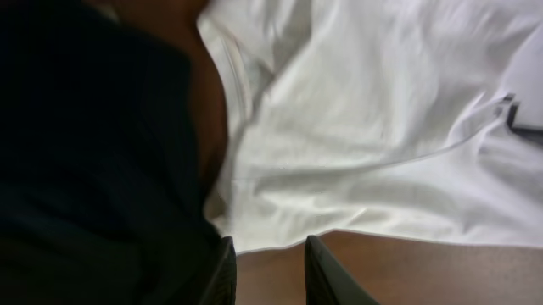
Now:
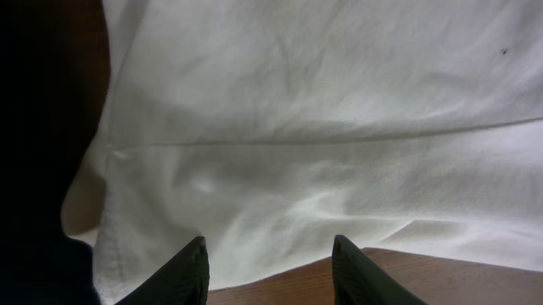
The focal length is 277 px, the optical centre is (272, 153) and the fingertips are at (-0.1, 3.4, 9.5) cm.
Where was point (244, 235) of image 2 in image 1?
[282, 219]
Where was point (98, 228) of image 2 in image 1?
[223, 217]
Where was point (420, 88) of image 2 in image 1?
[350, 151]
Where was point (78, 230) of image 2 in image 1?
[211, 217]
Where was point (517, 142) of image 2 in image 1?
[400, 171]
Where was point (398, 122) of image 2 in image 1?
[343, 165]
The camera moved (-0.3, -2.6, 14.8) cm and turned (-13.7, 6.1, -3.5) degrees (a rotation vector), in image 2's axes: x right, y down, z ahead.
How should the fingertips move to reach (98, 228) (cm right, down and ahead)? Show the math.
Same point in image 1: (223, 217)
Lens distortion: small
Corrected for the turn = (223, 217) rotated by (13.7, -6.1, 3.5) degrees = (192, 146)
Shift in x = 192 - 98 = 94 px
Pixels from centre = 192 - 272 = -80 px
Depth = (focal length · move right - pixels from centre · move ahead) / shift = (277 · (-0.3) - (-80) · 14.8) / 94 = (-83.1 - (-1184)) / 94 = 1100.9 / 94 = 11.7 cm
Right of the camera = (x - centre x) · depth / focal length = (98 - 272) · 11.7 / 277 = -7.3 cm
Down from the camera = (y - centre y) · depth / focal length = (228 - 153) · 11.7 / 277 = 3.2 cm
Offset = (right, down, depth) - fingertips = (-7.3, 3.2, 11.7) - (-0.1, 3.4, 9.5) = (-7.2, -0.2, 2.2) cm
Between the fingers? no
